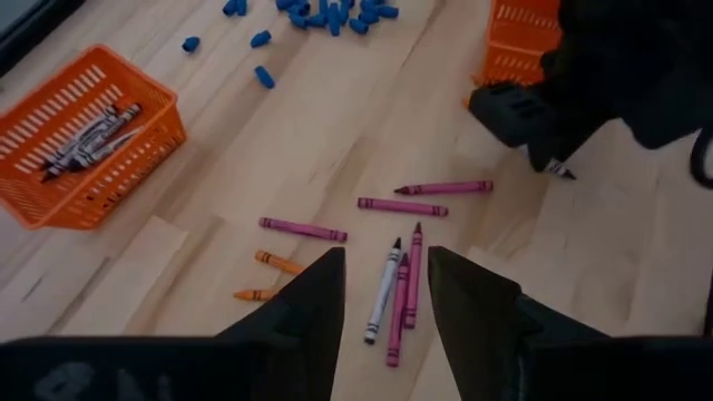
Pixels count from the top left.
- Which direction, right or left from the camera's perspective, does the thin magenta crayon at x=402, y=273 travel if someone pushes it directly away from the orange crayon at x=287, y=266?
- Right
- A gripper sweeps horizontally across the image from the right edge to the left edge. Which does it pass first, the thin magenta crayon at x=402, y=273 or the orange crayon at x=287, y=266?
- The thin magenta crayon
